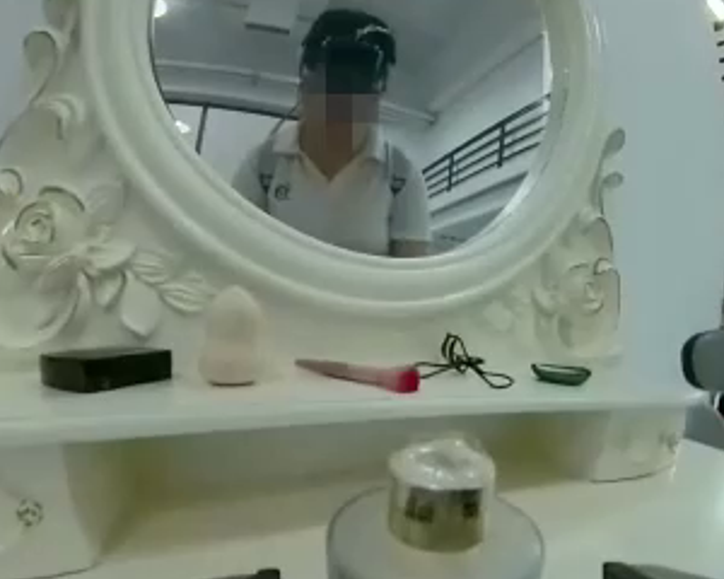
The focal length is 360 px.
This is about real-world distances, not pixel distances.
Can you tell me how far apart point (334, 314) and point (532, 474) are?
0.231 meters

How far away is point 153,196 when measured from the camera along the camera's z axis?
257 millimetres

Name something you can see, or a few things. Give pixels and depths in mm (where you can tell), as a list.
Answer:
- oval mirror [358, 54]
- pink brush [358, 375]: 238 mm
- black box [107, 370]: 193 mm

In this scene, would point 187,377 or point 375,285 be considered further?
point 375,285

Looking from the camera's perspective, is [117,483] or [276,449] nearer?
[117,483]

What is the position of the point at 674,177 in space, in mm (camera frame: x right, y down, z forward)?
(509, -228, 494)

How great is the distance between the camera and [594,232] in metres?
0.390

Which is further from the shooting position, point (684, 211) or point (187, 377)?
point (684, 211)

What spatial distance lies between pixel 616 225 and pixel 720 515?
37.1cm

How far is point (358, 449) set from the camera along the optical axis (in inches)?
10.99

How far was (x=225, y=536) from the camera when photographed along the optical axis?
0.189 meters

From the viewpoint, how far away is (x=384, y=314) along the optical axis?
302 mm

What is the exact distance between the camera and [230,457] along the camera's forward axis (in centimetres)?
25.1

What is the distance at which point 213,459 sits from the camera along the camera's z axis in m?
0.247

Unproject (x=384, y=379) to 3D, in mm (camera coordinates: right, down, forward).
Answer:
(13, 55, 219)

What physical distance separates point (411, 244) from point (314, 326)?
129mm

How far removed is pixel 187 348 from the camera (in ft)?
0.860

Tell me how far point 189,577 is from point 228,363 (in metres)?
0.120
